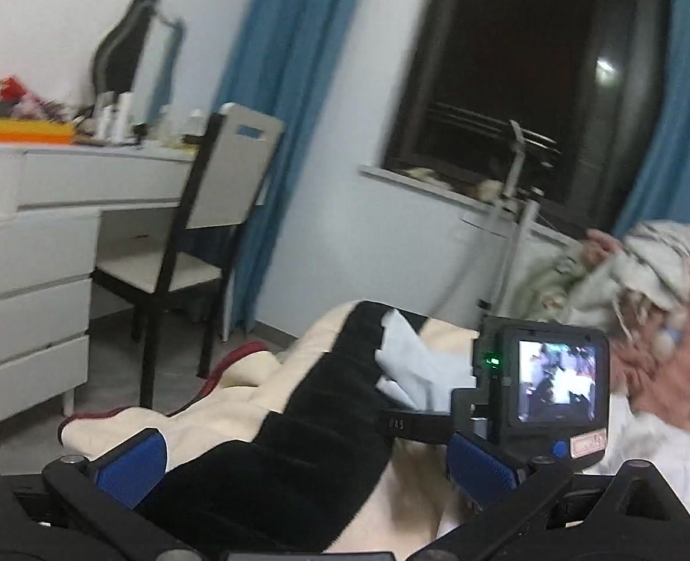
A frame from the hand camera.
The distance between the lens and the spot at pixel 131,49 is 1.19 m.
The spot at pixel 424,201 appears at a camera distance of 1.69 m.
In this image, the depth of the spot at pixel 480,488 is roughly 0.11 m.
The depth of the spot at pixel 68,310 is 0.96 m.
When the spot at pixel 530,192 and the spot at pixel 337,15 are compared by camera distance, the farther is the spot at pixel 337,15.
